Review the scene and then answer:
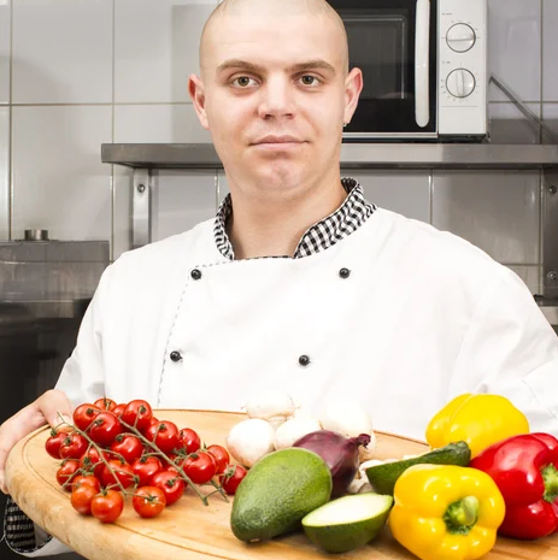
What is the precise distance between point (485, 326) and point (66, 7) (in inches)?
70.6

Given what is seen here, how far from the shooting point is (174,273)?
54.2 inches

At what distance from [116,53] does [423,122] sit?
0.93 m

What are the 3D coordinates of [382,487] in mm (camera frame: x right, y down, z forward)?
(92, 184, 750)

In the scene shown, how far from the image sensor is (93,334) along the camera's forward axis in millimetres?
1403

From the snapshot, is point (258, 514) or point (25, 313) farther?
point (25, 313)

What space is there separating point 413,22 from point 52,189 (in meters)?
1.12

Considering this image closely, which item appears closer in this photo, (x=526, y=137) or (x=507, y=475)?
(x=507, y=475)

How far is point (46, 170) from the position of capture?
8.13 ft

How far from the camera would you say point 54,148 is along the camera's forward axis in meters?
2.47

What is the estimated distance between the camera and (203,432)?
40.9 inches

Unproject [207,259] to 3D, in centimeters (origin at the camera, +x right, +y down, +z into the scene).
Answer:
(-11, -3, 133)

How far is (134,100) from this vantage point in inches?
95.9

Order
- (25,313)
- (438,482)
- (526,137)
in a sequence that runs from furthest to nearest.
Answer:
(526,137) > (25,313) > (438,482)

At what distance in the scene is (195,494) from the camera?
86 centimetres

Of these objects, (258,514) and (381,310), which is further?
(381,310)

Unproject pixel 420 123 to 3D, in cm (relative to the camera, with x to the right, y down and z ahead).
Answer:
(34, -37, 204)

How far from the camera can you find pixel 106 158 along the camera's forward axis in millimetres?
2161

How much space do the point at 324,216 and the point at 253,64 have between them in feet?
0.81

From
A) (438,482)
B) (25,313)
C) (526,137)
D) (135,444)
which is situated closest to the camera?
(438,482)

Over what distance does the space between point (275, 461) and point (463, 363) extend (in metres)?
0.49

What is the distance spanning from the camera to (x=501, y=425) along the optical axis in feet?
2.62

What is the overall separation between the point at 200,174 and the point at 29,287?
66 centimetres
